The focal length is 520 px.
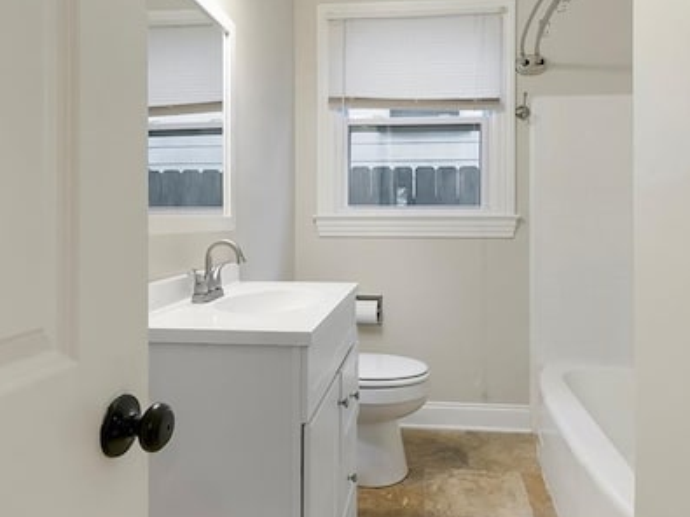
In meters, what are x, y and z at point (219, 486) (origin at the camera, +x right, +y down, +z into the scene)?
(-0.26, 0.47, 1.14)

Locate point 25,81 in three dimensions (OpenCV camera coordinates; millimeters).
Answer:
(-249, -140, 415)

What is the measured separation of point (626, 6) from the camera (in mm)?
2344

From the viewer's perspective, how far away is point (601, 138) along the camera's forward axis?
95.2 inches

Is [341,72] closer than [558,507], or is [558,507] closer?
[558,507]

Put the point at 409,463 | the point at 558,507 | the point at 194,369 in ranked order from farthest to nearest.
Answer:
the point at 409,463 → the point at 558,507 → the point at 194,369

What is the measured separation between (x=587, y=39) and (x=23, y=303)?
2.67 m

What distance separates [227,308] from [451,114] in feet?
5.26

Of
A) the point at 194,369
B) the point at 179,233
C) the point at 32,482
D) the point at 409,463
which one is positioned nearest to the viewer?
the point at 32,482

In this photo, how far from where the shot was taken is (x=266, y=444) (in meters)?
1.11

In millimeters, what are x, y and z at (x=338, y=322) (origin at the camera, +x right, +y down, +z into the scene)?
(-15, 165, 1396)

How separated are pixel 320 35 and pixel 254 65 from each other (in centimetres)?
69

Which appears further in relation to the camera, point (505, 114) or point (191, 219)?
point (505, 114)

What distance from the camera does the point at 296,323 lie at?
115 cm

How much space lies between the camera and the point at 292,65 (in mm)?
2595

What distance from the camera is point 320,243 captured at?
8.87 ft

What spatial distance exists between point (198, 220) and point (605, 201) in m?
1.90

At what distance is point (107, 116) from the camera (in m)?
0.51

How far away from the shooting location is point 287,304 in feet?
5.49

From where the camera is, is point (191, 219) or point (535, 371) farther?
point (535, 371)

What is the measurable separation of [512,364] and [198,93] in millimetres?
1921

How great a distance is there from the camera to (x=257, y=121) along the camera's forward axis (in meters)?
2.11

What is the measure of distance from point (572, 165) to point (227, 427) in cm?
205
